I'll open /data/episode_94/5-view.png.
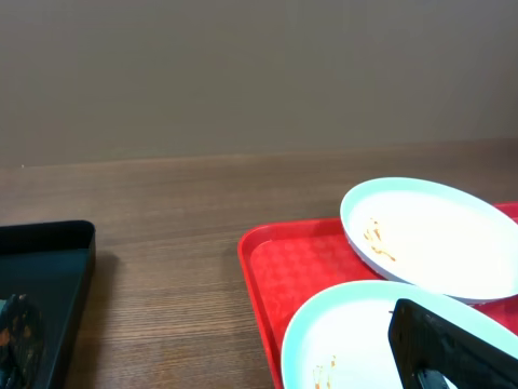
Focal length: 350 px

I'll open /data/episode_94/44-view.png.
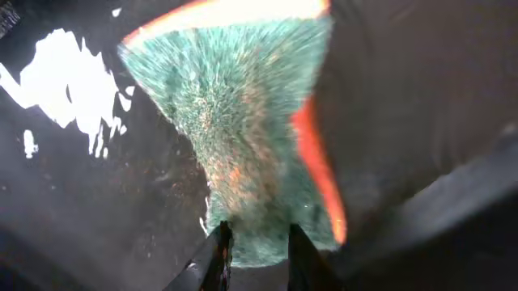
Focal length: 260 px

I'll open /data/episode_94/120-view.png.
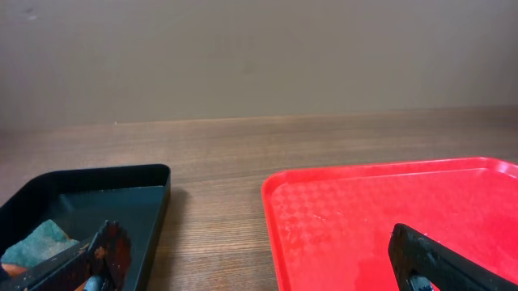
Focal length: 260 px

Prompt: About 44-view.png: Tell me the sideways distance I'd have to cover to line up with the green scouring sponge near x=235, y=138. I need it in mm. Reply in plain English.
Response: With respect to the gripper tips, the lateral displacement of the green scouring sponge near x=235, y=138 is 8 mm to the left.

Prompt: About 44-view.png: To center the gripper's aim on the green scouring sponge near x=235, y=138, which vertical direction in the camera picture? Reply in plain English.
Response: For pointing at the green scouring sponge near x=235, y=138, the required shift in the wrist image is up.

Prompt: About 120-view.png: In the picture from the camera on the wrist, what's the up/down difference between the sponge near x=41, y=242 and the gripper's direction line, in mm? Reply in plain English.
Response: To bring the jaws onto the sponge near x=41, y=242 vertically in the wrist view, the gripper should travel 131 mm down.

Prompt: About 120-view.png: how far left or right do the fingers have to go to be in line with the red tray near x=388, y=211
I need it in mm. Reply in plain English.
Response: The lateral move that lines the hand up with the red tray near x=388, y=211 is 168 mm to the right.

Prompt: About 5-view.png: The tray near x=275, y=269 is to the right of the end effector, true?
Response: yep

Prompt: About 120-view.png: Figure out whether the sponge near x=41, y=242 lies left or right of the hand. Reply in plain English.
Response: With the gripper as reference, the sponge near x=41, y=242 sits to the left.

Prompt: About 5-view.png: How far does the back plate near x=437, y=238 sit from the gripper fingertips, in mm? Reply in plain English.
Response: From the end effector fingertips to the back plate near x=437, y=238 it is 373 mm.

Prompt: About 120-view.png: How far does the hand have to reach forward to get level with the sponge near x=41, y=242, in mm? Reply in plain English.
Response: Only counting the approach direction, the sponge near x=41, y=242 is forward of the fingertip plane by 121 mm.

